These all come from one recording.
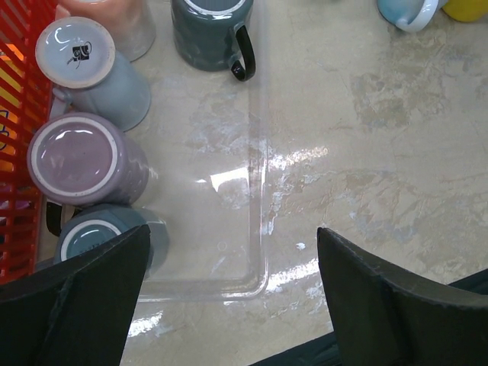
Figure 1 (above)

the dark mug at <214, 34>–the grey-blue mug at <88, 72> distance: 12.8 centimeters
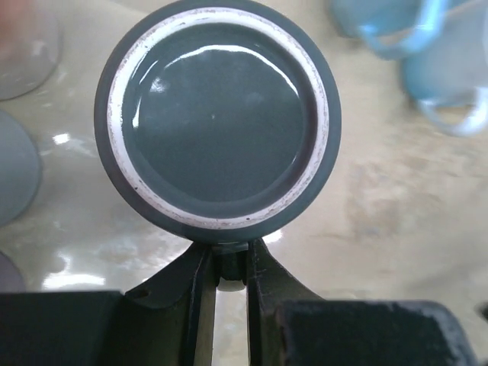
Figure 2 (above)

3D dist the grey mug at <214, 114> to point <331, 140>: 3.8 centimeters
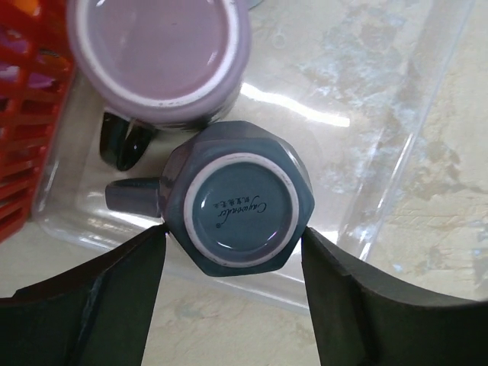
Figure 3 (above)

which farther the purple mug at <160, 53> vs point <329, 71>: Point <329, 71>
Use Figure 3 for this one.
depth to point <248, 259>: 12.4 centimeters
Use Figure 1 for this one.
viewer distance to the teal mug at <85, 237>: 22.2 centimeters
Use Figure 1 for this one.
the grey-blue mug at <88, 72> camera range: 25.7 centimeters
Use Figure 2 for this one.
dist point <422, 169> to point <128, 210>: 31.0 centimeters
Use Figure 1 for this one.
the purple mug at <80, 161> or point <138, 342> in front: The purple mug at <80, 161>
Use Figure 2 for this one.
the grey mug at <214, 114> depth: 9.2 centimeters
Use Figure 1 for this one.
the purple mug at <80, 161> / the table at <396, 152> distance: 36.8 centimeters
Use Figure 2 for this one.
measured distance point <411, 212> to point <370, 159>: 8.5 centimeters
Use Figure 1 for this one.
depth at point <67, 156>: 25.2 centimeters
